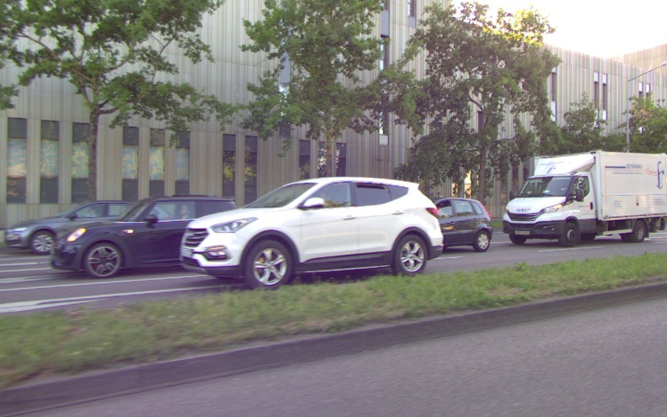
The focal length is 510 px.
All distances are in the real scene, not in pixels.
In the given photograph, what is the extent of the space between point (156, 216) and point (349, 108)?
1478 cm

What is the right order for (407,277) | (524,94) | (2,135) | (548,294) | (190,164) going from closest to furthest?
(548,294) → (407,277) → (2,135) → (524,94) → (190,164)

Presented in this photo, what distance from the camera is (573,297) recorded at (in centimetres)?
680

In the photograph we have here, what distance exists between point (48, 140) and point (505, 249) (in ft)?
66.6

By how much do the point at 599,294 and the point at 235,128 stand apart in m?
23.0

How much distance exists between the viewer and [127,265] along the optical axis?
32.4ft

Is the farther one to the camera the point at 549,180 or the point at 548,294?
the point at 549,180

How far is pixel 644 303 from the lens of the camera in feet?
23.1

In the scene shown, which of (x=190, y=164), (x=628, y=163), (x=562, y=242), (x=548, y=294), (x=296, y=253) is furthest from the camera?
(x=190, y=164)

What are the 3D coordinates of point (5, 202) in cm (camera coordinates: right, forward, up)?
(-1442, 2180, 25)

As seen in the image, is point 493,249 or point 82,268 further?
point 493,249

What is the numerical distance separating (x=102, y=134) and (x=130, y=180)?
8.05 feet

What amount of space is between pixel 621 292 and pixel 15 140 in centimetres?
2371

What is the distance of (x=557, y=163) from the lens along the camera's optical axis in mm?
16746

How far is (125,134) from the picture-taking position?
80.6ft

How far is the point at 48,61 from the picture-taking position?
675 inches

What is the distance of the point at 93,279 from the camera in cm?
803

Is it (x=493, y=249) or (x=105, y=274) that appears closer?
(x=105, y=274)

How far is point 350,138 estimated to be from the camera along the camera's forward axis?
3200 centimetres

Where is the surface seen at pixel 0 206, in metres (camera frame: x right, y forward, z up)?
(-14.57, 21.71, 0.10)

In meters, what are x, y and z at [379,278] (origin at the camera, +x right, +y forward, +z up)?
(0.58, 6.65, -0.87)

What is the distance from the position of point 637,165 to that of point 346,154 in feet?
56.0

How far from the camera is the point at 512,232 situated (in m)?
17.1
